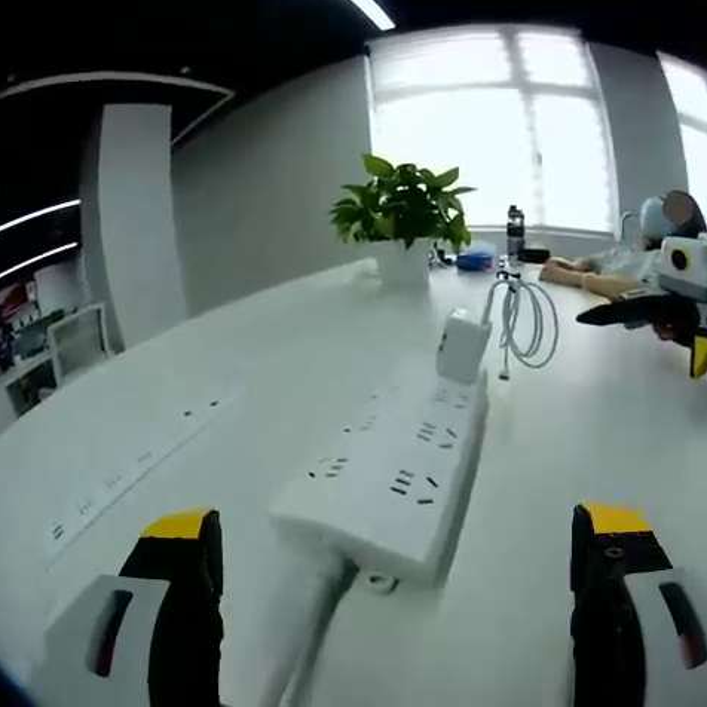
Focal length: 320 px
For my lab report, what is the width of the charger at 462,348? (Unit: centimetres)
Around 3.6 centimetres
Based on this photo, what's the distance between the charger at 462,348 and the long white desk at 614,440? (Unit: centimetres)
Around 14.7 centimetres
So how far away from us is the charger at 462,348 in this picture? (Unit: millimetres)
Around 243 millimetres
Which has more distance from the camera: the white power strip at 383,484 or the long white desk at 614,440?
The long white desk
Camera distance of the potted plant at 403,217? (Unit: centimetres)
Around 67.1 centimetres
